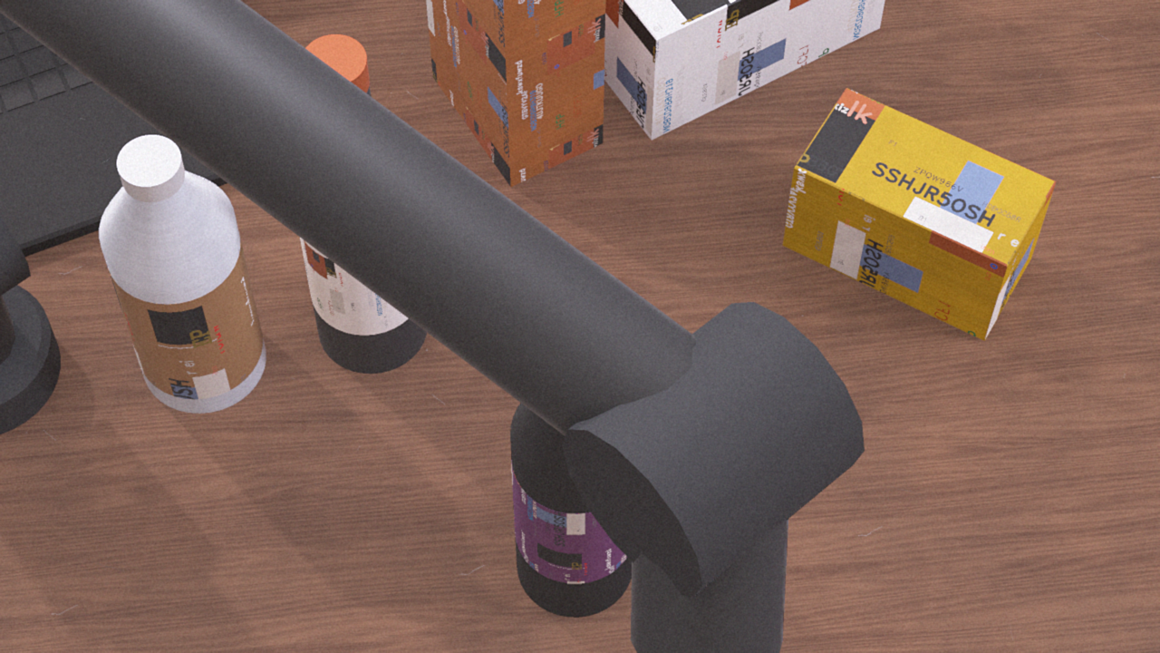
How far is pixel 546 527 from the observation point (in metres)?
1.022

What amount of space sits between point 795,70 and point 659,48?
0.129 meters

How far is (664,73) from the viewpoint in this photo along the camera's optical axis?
1.213 metres

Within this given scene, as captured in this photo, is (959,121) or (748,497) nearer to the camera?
(748,497)

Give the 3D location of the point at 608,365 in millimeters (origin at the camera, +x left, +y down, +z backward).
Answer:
(-9, 12, -667)

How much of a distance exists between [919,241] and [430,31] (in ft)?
1.010

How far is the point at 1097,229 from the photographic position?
4.030ft

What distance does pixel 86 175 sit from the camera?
1.231m

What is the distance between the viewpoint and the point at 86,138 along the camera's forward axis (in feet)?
4.085

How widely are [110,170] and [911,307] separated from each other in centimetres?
45.6

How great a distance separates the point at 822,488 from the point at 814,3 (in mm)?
605

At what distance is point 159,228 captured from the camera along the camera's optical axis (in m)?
1.042

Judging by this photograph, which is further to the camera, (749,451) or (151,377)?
(151,377)

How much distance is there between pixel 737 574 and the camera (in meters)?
0.678

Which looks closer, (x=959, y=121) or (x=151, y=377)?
(x=151, y=377)

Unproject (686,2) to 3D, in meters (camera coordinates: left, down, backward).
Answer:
(-0.058, -0.178, -1.196)

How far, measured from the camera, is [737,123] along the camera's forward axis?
1.267m
